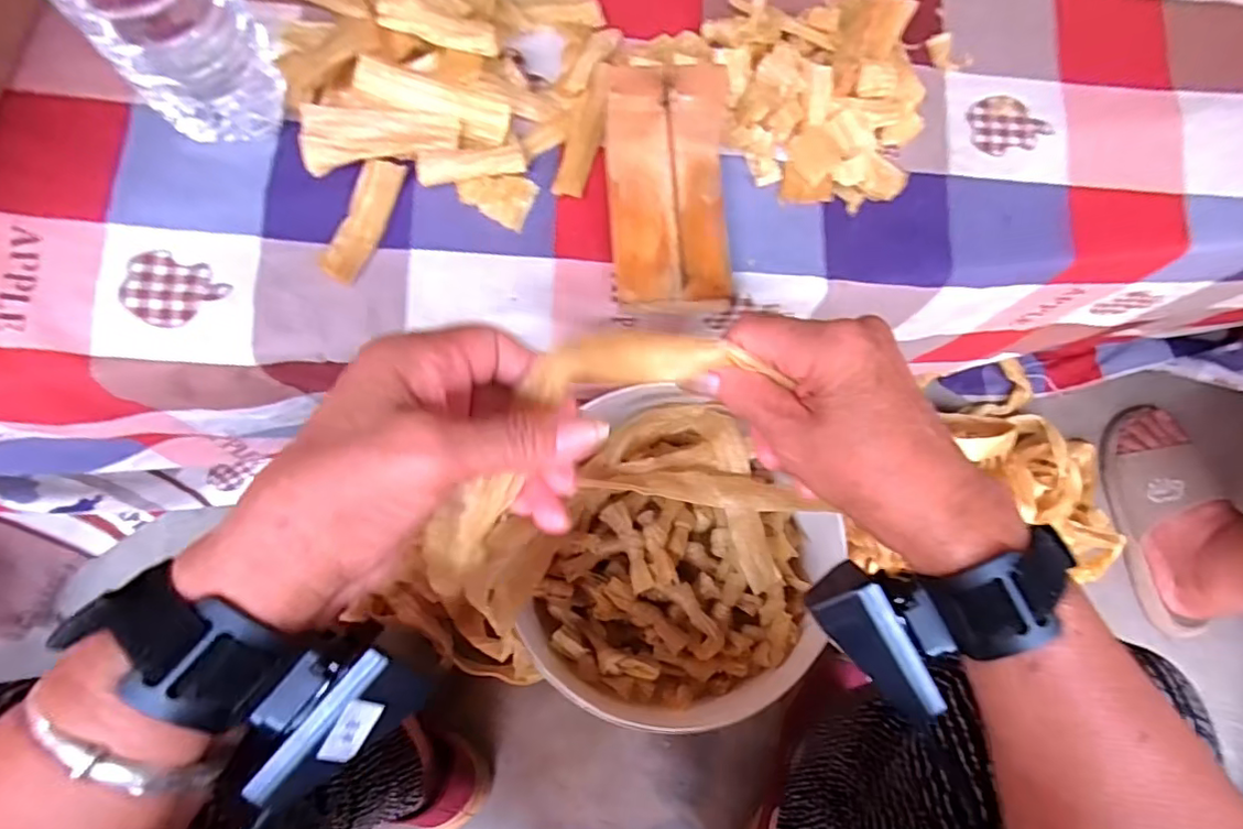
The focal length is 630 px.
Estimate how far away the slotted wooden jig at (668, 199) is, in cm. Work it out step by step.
Edge pixels: (663, 68), (671, 304)
Real size ≈ 12.4 cm
Apparent size = √((671 - 663)² + (304 - 68)²) = 236 px
Depth = focal length × real size / apparent size = 630 × 12.4 / 236 = 33.1 cm
